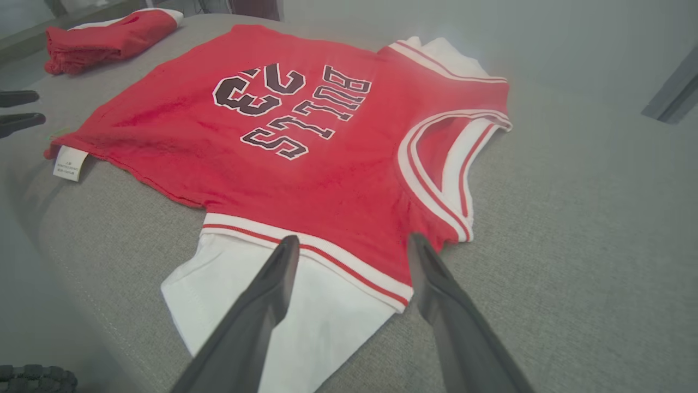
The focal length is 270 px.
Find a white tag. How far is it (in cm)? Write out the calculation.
Position in the image: (71, 156)
Endpoints: (64, 178), (74, 148)
Size in pixels = √((74 - 64)² + (178 - 148)²) = 32 px
Actual size ≈ 3.1 cm
Depth = focal length × actual size / size in pixels = 270 × 3.1 / 32 = 26.2 cm
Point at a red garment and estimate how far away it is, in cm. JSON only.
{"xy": [83, 47], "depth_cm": 35.8}
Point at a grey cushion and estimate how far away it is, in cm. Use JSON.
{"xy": [573, 269], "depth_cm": 17.8}
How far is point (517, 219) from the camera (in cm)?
20.2
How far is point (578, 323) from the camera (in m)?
0.158
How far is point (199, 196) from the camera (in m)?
0.215
